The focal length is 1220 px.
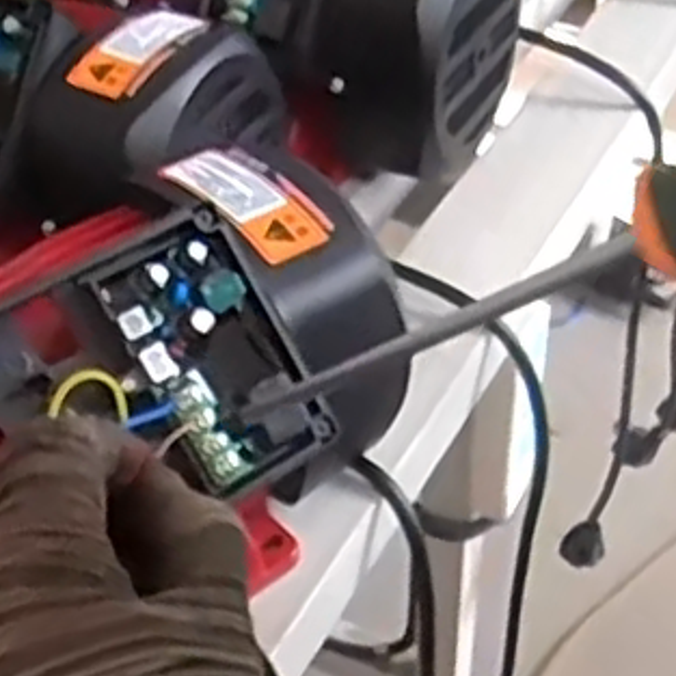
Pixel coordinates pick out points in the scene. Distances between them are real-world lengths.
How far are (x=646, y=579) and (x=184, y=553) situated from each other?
1.062m

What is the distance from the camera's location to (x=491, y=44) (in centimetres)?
60.9

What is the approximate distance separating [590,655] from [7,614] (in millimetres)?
1084

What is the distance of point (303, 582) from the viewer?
470mm

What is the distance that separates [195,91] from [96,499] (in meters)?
0.250

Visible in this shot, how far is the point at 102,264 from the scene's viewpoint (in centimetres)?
37.8

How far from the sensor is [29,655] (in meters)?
0.264

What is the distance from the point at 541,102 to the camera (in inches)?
27.79

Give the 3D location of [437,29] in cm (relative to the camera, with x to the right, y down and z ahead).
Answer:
(4.5, -13.9, 56.5)

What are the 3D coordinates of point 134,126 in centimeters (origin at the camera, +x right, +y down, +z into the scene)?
(-7.8, -8.0, 48.1)

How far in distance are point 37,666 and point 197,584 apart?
0.053 m

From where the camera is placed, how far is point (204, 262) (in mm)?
384

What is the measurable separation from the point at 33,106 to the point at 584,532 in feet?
2.012

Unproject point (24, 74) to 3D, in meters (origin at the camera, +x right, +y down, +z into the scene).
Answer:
(-0.121, -0.101, 0.487)

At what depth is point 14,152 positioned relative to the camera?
0.485 meters

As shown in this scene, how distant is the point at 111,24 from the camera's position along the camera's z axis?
0.517m

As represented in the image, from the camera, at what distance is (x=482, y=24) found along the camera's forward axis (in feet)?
1.969
